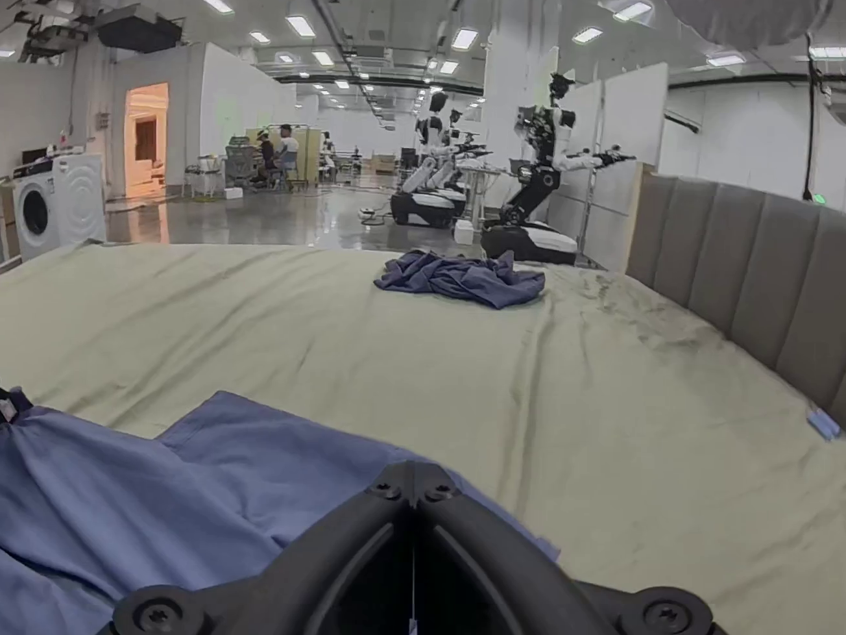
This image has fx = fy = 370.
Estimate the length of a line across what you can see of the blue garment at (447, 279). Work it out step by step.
Actual size ≈ 36.0 cm
Endpoints: (378, 278), (543, 281)
Size in the image = √((543 - 378)² + (281 - 278)²) = 165 px
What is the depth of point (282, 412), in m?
0.343
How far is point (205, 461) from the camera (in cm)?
26.3
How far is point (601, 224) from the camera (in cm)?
299.5
